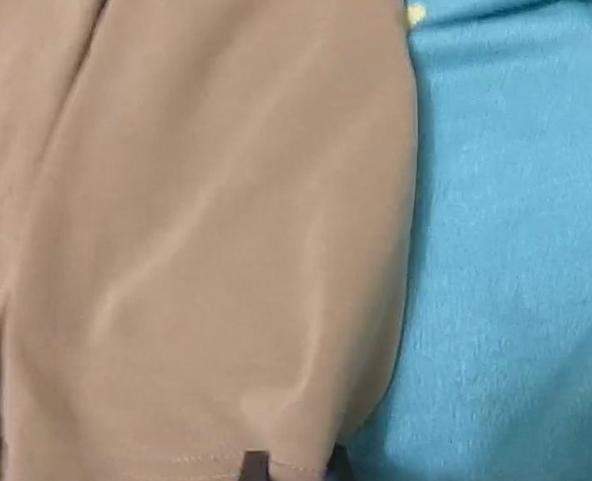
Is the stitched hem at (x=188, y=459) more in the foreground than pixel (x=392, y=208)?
yes
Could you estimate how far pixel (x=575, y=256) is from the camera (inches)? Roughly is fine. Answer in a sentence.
Measured from the camera, pixel (x=575, y=256) is 7 inches away.
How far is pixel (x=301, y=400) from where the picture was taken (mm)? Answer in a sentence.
From the viewpoint of this photo, pixel (x=301, y=400) is 137 millimetres away.
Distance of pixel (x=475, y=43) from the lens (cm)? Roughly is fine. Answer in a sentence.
Seen from the camera, pixel (x=475, y=43) lies at a depth of 20 centimetres.
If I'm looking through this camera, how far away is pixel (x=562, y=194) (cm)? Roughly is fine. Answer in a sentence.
Pixel (x=562, y=194) is at a depth of 18 centimetres.
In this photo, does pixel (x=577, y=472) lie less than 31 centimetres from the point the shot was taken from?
yes
